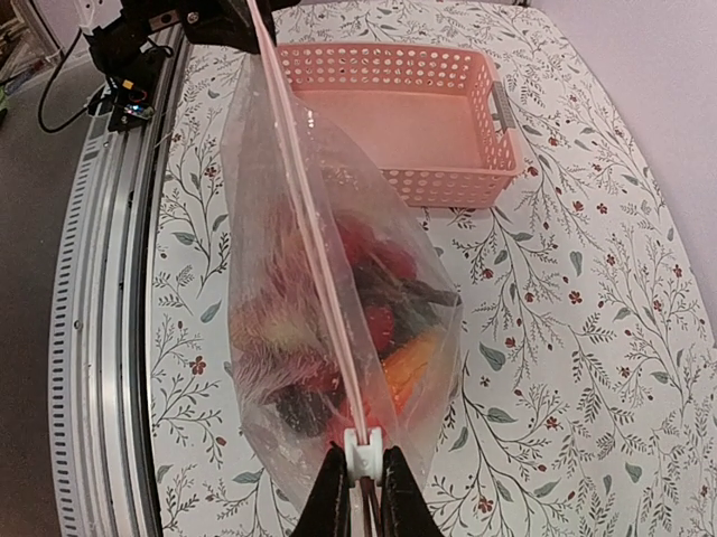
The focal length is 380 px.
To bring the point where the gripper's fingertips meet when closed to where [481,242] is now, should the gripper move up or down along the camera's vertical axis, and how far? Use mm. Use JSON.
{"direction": "up", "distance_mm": 79}

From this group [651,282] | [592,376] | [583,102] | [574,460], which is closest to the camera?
[574,460]

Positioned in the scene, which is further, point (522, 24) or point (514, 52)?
point (522, 24)

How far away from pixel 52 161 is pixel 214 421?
1.616 feet

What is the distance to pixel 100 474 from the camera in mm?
301

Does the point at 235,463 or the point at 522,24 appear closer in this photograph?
the point at 235,463

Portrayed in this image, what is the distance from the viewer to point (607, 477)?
0.305 meters

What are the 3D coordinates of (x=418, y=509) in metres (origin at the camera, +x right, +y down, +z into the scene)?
(0.011, 0.047, 0.063)

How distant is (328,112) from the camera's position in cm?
47.8

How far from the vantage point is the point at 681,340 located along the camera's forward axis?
0.360m

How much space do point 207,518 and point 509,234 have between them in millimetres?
441

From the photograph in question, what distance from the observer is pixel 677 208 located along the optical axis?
16.83 inches

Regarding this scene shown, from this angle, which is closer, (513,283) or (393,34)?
(513,283)

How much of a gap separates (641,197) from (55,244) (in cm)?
82.1

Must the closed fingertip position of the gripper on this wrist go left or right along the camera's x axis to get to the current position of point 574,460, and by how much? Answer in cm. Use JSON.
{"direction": "right", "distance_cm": 21.9}

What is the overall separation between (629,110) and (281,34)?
59.9 centimetres

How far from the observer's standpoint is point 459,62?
441 millimetres

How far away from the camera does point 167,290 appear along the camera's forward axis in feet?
1.259

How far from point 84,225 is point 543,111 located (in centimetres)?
67.0

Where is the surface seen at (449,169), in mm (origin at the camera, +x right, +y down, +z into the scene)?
(84, -91, 345)

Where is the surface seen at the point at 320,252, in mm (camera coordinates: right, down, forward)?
(-9, -3, 89)

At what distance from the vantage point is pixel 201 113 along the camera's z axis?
0.484 metres

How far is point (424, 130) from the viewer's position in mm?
466

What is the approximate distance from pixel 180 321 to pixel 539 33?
76.8 cm

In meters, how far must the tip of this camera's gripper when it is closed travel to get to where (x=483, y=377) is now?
0.291

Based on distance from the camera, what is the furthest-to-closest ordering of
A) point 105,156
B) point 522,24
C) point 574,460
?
point 522,24
point 105,156
point 574,460

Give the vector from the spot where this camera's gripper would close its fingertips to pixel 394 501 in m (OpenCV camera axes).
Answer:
(0.006, -0.005, -0.027)
